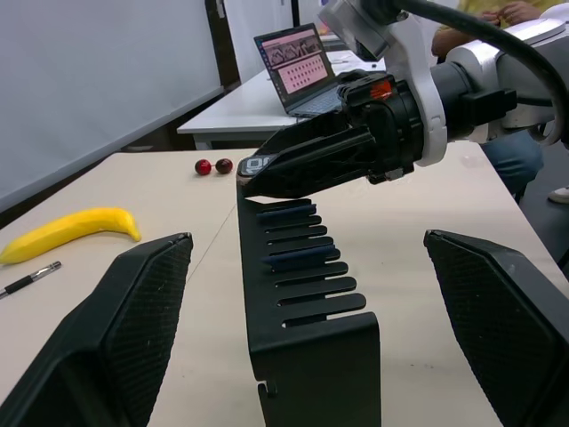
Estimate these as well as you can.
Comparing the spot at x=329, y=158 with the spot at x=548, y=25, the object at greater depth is the spot at x=548, y=25.
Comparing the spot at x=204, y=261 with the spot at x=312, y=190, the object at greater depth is the spot at x=204, y=261.
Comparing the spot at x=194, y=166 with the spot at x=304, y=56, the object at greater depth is the spot at x=304, y=56.
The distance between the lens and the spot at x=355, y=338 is 11.4 centimeters.
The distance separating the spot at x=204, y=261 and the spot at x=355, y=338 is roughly 34.5 centimeters.
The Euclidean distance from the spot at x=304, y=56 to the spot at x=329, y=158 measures 102.6 centimeters.
